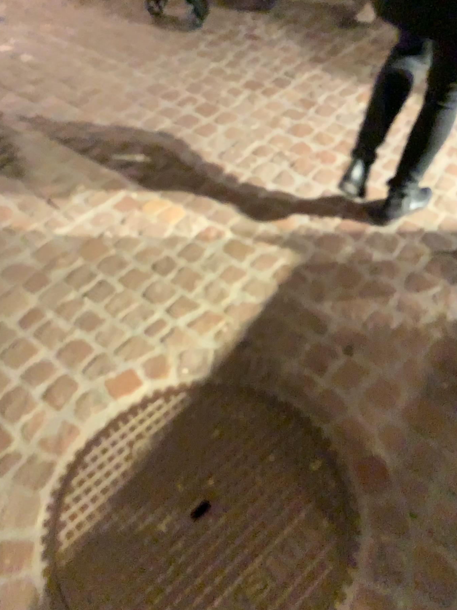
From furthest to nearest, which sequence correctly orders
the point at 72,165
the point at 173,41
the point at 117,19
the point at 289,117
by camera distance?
the point at 117,19 → the point at 173,41 → the point at 289,117 → the point at 72,165

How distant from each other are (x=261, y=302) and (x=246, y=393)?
343mm

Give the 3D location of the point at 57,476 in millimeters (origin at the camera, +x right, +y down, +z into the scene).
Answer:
(-426, 426, 1355)

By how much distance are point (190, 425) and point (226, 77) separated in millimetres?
2004

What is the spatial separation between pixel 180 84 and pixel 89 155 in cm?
71

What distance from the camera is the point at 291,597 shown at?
1.14 m

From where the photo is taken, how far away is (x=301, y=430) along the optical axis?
141 cm

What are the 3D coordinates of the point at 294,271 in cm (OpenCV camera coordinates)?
(22, -11, 181)

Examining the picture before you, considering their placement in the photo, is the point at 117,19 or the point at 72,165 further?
the point at 117,19

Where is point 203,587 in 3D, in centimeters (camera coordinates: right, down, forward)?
(-5, 60, 116)

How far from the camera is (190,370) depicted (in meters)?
1.56

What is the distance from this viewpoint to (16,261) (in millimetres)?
1915

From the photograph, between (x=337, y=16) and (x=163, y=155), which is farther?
(x=337, y=16)

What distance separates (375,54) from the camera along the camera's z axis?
288 cm

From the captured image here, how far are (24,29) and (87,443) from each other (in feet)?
9.12

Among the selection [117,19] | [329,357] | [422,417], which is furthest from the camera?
[117,19]

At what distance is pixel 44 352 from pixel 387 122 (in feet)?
4.35

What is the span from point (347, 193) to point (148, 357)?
0.88 metres

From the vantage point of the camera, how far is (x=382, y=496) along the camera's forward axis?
1277 millimetres

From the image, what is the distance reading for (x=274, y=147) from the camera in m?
2.34

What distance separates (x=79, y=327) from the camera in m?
1.69

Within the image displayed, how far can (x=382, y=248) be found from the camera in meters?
1.88

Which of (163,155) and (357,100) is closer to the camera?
(163,155)
